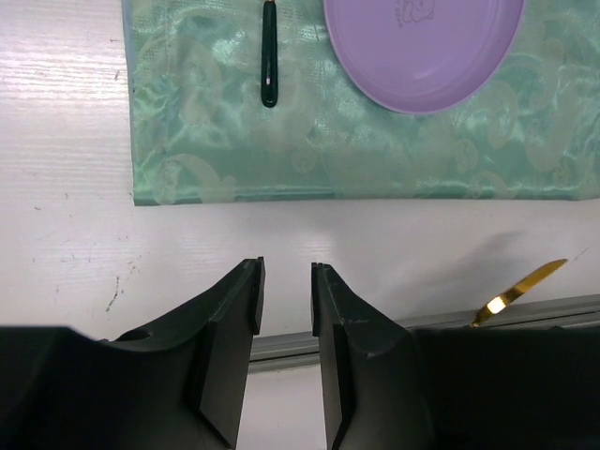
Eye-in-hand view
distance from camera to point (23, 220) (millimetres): 312
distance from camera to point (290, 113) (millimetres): 340
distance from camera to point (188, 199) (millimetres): 336
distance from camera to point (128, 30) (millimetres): 282
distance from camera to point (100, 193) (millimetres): 321
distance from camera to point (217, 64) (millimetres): 309
